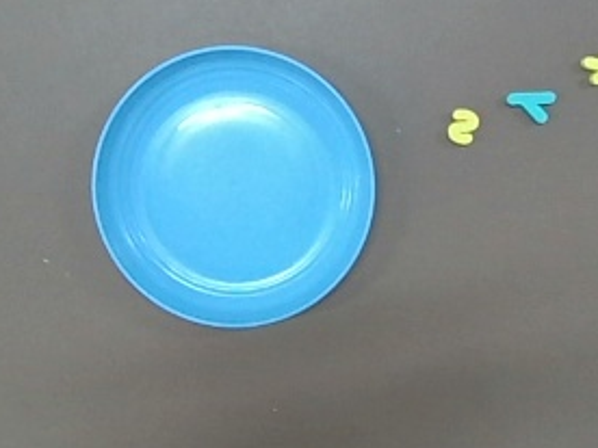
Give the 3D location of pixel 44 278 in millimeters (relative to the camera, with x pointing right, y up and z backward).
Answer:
(-187, -40, -620)

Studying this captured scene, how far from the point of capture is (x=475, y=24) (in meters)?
0.598

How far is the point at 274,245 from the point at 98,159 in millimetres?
137

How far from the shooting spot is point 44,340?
62.6cm

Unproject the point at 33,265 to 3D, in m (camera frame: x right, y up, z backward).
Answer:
(-0.195, -0.030, -0.619)

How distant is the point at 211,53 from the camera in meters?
0.581

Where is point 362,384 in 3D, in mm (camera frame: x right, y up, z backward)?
(48, -121, -630)

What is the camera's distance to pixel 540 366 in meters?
0.629

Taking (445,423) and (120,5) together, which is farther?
(445,423)

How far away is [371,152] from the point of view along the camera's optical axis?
24.00 inches

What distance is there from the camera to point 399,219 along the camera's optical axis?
24.21 inches

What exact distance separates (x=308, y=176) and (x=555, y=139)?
0.182 metres

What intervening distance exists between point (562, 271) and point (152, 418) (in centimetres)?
32.6

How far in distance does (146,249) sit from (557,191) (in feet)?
0.992

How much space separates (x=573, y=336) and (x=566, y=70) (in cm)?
19.7

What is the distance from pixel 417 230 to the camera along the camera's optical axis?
0.616 metres

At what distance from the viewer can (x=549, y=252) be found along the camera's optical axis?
618 mm

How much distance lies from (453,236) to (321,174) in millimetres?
108

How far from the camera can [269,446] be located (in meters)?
0.636
